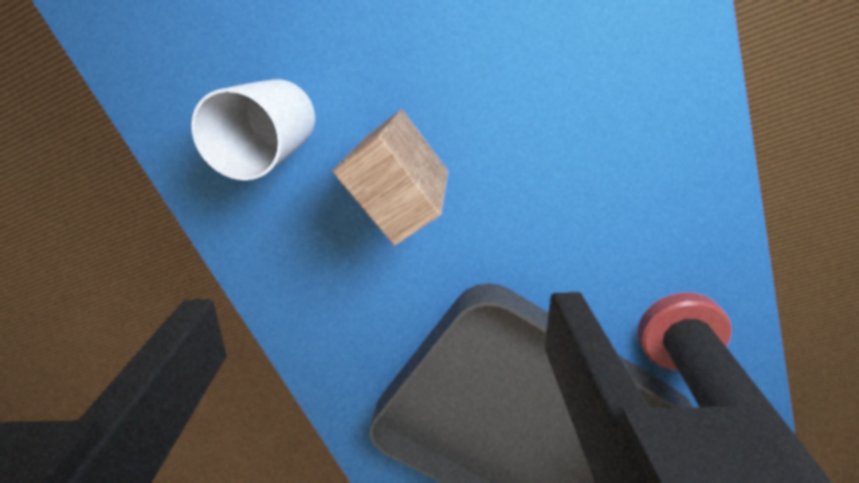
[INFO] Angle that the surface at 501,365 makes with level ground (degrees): 0
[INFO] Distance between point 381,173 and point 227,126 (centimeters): 16.9
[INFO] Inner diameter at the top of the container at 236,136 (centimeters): 6.7
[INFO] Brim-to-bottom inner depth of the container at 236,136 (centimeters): 8.9
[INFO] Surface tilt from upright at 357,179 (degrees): 90
